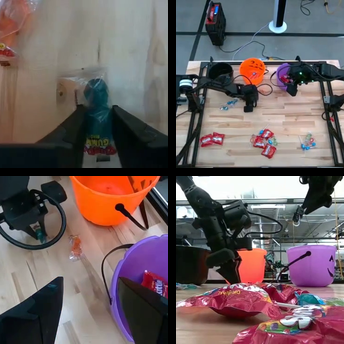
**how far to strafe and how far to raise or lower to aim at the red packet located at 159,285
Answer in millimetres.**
147 mm right / 100 mm down

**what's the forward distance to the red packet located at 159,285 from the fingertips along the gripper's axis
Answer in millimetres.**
167 mm

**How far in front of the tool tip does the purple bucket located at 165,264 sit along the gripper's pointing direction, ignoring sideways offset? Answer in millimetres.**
175 mm

